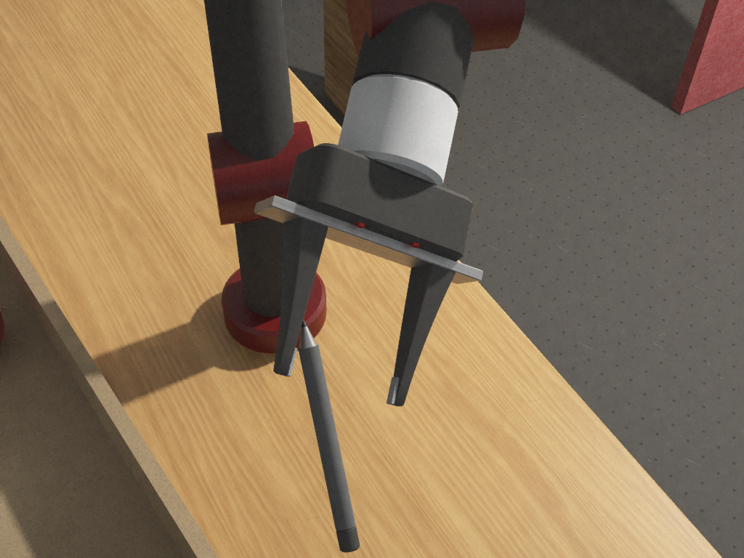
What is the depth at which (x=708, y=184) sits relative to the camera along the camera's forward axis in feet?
6.703

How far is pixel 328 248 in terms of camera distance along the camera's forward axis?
1.051 m

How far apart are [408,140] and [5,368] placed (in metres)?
0.596

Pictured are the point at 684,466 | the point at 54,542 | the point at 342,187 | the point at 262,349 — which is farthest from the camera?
the point at 684,466

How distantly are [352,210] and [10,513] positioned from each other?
0.518 meters

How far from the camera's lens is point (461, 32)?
522 mm

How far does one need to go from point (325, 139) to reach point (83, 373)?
1.495ft

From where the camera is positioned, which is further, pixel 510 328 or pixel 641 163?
pixel 641 163

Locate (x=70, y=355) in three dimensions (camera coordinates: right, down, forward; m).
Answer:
(-0.271, 0.069, 0.864)

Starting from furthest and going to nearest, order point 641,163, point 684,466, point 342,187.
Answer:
point 641,163, point 684,466, point 342,187

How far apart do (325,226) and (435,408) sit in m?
0.461

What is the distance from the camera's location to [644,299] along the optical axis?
1.829 m

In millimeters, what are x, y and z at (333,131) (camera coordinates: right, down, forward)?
(-47, -181, 1179)

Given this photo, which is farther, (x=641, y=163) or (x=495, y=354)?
(x=641, y=163)

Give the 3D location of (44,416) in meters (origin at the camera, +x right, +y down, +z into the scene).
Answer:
(-0.306, 0.129, 0.899)

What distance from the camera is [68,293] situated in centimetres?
100.0

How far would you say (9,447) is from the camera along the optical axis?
877 millimetres

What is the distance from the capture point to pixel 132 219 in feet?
3.521

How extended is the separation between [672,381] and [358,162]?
1.350 m

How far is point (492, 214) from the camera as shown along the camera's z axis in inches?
77.51

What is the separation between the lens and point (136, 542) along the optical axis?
32.24 inches

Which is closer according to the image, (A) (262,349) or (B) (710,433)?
(A) (262,349)

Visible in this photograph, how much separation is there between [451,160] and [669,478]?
2.721 feet
